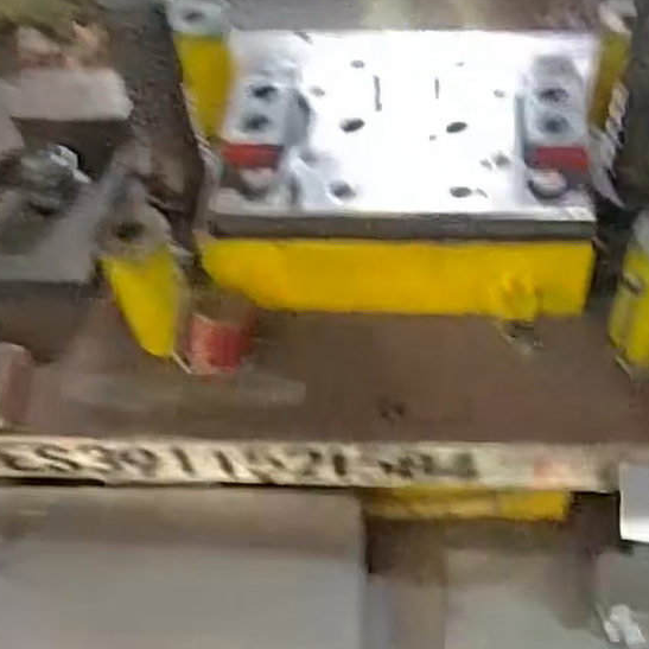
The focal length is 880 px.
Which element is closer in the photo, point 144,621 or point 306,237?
point 306,237

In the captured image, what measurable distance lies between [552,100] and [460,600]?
331 millimetres

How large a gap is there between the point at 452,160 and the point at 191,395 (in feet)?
0.705

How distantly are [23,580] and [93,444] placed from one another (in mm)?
90

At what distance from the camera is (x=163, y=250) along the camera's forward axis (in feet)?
1.693

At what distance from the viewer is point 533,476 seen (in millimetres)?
515

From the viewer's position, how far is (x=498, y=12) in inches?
51.50

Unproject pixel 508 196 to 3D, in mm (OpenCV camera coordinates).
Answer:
(108, -75, 510)

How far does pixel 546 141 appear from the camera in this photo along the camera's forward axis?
52.0cm

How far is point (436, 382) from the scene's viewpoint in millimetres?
538

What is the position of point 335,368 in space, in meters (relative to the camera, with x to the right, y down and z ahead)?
(0.007, 0.027, 0.544)

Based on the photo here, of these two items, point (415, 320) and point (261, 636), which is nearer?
point (415, 320)

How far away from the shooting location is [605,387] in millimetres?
526

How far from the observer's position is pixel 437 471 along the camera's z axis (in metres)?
0.534

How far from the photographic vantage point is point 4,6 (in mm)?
981

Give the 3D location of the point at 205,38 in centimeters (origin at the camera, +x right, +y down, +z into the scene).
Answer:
(-8.4, -20.4, 63.6)

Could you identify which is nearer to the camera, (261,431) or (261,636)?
(261,431)

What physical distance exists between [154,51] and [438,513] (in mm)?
339

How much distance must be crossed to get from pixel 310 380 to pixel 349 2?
0.975 m

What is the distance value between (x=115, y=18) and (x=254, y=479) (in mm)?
283

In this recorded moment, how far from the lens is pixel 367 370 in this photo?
542 mm
